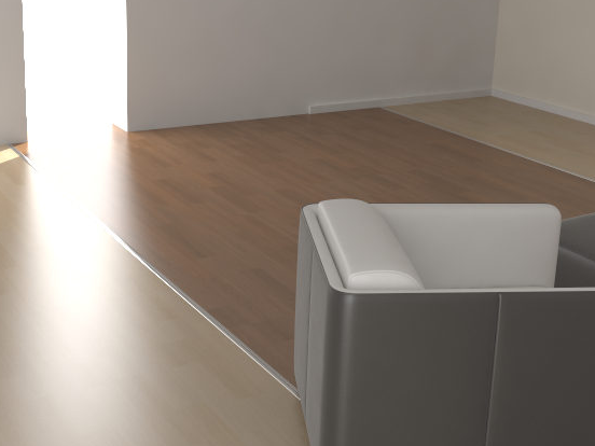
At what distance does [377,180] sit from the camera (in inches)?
227

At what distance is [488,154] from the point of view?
644cm

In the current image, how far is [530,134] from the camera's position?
704cm

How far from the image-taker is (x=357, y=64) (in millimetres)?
7517

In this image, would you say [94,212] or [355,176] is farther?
[355,176]

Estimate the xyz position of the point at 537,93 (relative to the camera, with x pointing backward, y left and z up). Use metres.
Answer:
(-7.90, -2.00, 1.08)

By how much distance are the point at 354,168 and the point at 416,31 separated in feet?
7.23

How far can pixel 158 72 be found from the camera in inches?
262

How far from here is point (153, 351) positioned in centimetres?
359

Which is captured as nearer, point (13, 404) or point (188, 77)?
point (13, 404)

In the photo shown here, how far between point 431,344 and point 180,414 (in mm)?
1008

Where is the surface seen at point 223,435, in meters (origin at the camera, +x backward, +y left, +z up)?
(-3.07, 0.23, -0.67)

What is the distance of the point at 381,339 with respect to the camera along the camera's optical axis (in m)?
2.55

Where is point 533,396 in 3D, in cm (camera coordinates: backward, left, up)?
(-266, -64, -47)

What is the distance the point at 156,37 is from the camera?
21.5ft

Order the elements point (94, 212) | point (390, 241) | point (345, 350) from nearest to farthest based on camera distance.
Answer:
point (345, 350) < point (390, 241) < point (94, 212)

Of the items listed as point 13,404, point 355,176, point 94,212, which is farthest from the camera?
point 355,176

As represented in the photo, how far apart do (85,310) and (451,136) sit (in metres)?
3.71

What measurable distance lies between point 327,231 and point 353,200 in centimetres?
22

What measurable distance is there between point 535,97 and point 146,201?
13.1 feet

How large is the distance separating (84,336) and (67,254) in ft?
2.85

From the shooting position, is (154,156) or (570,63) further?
(570,63)

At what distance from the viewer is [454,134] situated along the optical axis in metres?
6.95
